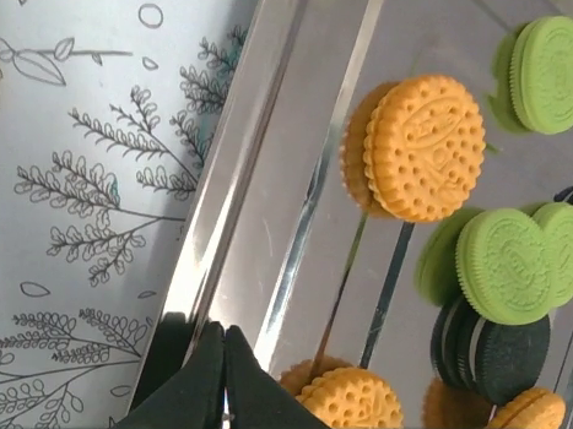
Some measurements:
Starting from the centre of the picture, which direction leads toward the orange cookie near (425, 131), left or right?
right

To push the orange cookie off the nearer of the photo's left and right edges, which side of it do I poke, right or left?
left

